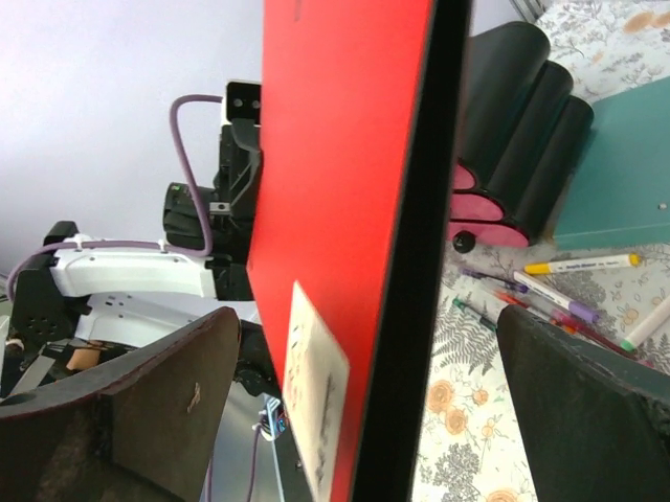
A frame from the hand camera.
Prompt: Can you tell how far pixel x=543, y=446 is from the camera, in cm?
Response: 10.6 centimeters

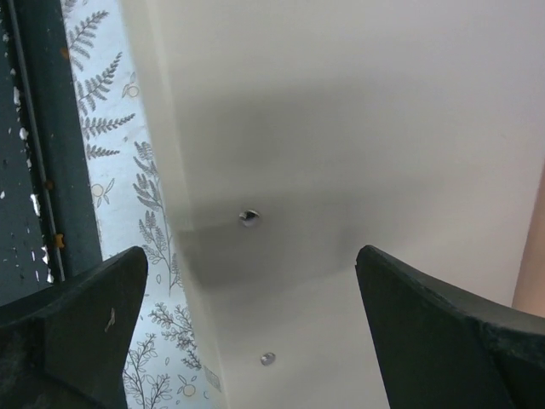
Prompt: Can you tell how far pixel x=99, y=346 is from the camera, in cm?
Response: 10.1 centimeters

